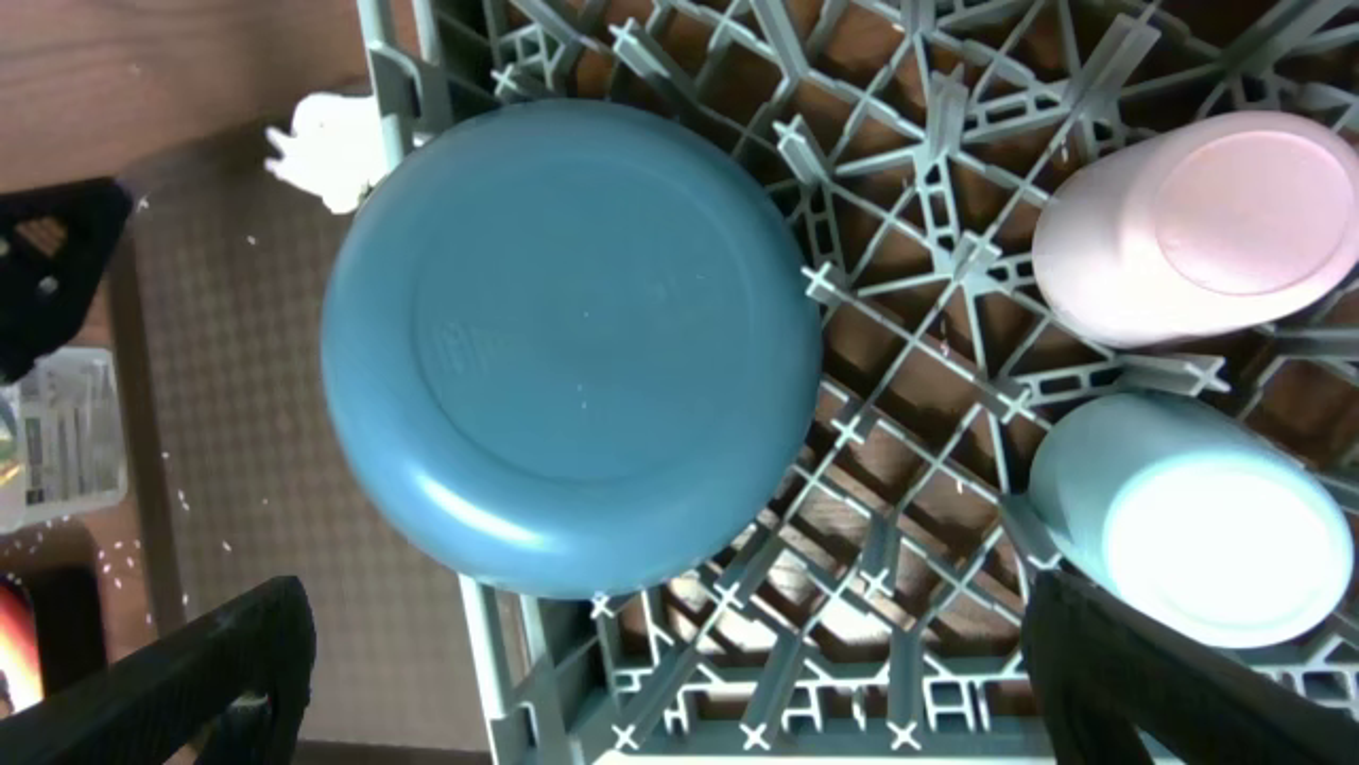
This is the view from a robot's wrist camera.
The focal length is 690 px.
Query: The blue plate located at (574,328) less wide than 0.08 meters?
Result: No
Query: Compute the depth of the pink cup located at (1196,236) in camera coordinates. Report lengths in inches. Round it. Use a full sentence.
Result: The pink cup located at (1196,236) appears at a camera distance of 7 inches.
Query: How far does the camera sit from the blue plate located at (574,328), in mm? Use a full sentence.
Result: The blue plate located at (574,328) sits 241 millimeters from the camera.
